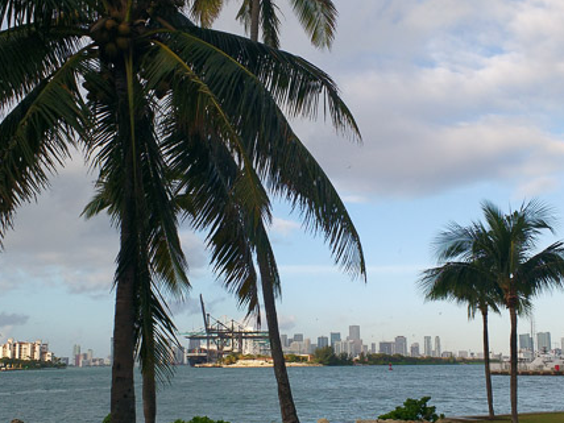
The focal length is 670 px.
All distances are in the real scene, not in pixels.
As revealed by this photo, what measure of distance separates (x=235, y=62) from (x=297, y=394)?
181 ft

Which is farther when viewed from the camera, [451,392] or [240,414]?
[451,392]

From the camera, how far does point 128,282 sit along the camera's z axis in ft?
22.3

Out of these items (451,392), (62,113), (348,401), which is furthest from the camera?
(451,392)

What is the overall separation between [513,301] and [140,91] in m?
11.8

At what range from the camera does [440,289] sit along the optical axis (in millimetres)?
17240

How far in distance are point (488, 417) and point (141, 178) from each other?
17.1 m

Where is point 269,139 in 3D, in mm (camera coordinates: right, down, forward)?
(-134, -759, 7081)

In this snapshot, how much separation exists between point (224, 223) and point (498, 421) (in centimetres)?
1419

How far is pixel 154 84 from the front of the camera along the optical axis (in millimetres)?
6948

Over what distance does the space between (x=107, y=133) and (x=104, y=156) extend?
31 centimetres

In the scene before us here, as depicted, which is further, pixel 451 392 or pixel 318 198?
pixel 451 392

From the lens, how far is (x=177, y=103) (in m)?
7.21

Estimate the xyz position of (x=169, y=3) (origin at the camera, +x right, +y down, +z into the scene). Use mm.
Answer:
(-1274, -2343, 7654)

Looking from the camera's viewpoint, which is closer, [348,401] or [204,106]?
[204,106]

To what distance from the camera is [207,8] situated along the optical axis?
12.6 meters

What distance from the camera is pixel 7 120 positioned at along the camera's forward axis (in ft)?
23.2

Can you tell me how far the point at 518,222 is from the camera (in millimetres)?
15982

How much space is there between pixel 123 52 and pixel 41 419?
3572cm

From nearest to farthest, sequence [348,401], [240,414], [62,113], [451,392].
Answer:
[62,113], [240,414], [348,401], [451,392]

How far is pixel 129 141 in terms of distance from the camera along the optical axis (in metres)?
6.88

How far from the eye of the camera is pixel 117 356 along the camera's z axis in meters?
6.77

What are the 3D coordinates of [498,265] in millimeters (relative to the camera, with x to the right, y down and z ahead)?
(5256, 1318, 16234)
